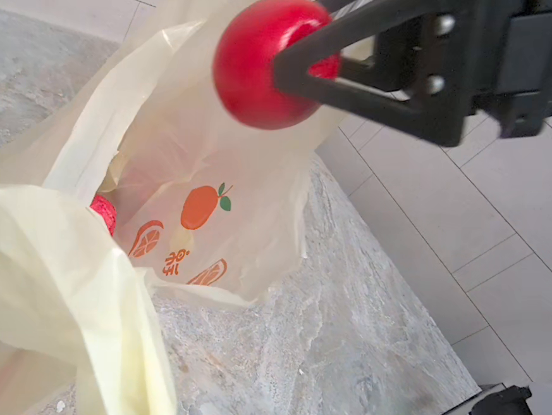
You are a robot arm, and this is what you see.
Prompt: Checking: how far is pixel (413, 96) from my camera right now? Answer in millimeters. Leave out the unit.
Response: 199

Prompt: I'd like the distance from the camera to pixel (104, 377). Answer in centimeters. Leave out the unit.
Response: 7.8

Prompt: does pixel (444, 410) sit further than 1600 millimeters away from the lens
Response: Nope.

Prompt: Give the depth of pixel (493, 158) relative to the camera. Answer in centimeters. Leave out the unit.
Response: 89.1

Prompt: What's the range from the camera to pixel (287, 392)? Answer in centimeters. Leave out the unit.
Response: 51.4

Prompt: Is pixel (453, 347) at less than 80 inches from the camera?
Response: Yep.

